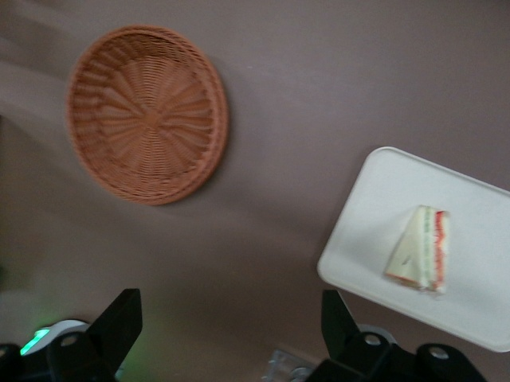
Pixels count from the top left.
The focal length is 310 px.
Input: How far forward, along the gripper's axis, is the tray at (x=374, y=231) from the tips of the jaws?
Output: 376 millimetres
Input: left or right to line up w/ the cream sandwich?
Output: Right
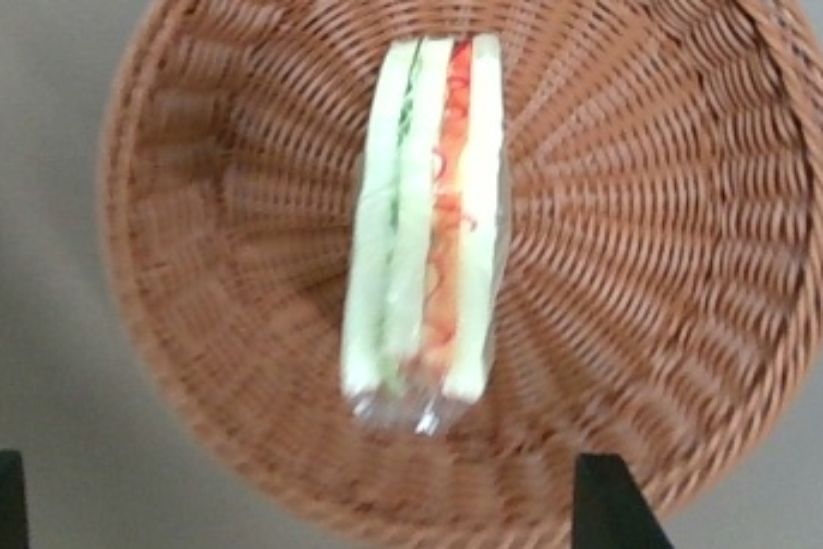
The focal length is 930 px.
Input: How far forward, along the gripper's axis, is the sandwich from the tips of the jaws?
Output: 159 millimetres
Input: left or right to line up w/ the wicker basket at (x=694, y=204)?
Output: Right
